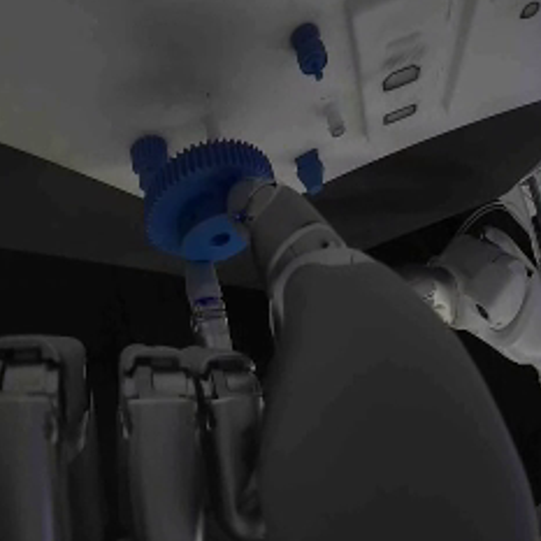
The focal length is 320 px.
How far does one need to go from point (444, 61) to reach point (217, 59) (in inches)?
5.40

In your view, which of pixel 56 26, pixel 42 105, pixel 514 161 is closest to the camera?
pixel 56 26

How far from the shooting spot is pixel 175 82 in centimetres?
13.8

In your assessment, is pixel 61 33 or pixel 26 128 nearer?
pixel 61 33

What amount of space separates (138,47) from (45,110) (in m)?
0.050

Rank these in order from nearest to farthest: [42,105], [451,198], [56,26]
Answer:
1. [56,26]
2. [42,105]
3. [451,198]

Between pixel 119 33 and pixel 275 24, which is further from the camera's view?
pixel 275 24

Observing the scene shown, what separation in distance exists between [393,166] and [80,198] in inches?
11.20

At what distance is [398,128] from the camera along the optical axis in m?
0.219

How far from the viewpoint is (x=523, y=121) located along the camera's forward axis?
25.8 centimetres

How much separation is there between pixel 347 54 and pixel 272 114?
54 mm

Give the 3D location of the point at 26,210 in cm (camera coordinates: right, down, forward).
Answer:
(-16.2, -3.7, 17.1)

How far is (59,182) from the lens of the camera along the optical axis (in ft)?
0.541

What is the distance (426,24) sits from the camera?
0.130 meters

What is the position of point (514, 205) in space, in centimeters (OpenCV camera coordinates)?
(116.1, -28.1, 122.0)

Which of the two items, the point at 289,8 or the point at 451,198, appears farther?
the point at 451,198

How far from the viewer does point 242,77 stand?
0.495 feet

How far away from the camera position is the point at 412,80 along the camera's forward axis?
6.63 inches

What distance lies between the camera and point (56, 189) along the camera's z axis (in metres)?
0.169

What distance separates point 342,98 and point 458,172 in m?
0.270

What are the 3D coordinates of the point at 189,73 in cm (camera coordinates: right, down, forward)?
(-3.8, -7.6, 13.6)

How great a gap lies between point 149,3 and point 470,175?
1.440 ft

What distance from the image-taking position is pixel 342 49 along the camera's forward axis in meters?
0.148
